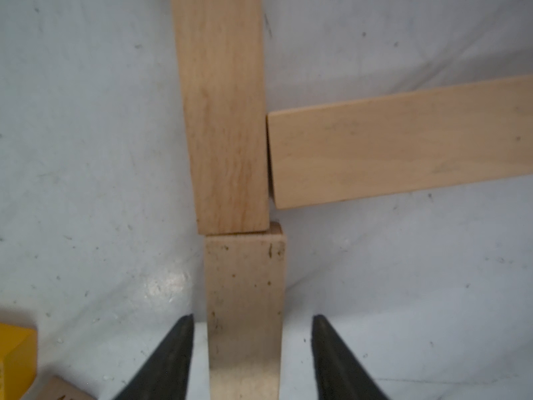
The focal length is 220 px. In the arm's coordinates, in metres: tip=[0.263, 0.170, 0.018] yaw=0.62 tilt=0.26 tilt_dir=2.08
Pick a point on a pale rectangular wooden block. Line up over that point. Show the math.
Pale rectangular wooden block: at (245, 273)
Where the gripper would land: (254, 328)
Error right in the image ≈ -0.004 m
Error up in the image ≈ 0.029 m
Image right, in the arm's axes = (cos(yaw), sin(yaw)) = (cos(0.62), sin(0.62)) = (0.814, 0.581)
Image up, in the arm's axes = (-sin(yaw), cos(yaw)) = (-0.581, 0.814)
Move = error right * image right + error up * image up = -0.004 * (0.814, 0.581) + 0.029 * (-0.581, 0.814) = (-0.020, 0.021) m
New position = tip + move = (0.263, 0.170) + (-0.020, 0.021) = (0.243, 0.191) m
Length of the move = sqrt((-0.020)^2 + 0.021^2) = 0.029 m
Lined up already (within 0.02 m)? 0.029 >= 0.02, so no
